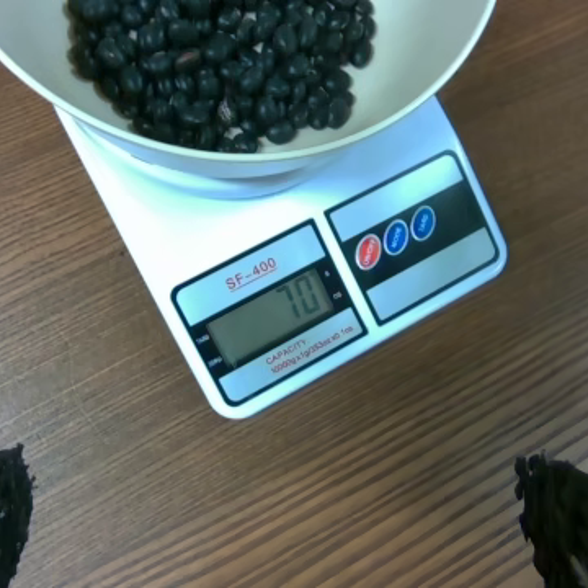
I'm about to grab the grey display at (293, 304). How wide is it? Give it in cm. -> 2.0
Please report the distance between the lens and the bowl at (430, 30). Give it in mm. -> 181
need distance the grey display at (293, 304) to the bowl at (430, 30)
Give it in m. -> 0.115
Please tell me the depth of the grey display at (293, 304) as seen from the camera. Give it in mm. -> 225
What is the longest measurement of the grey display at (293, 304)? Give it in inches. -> 2.0
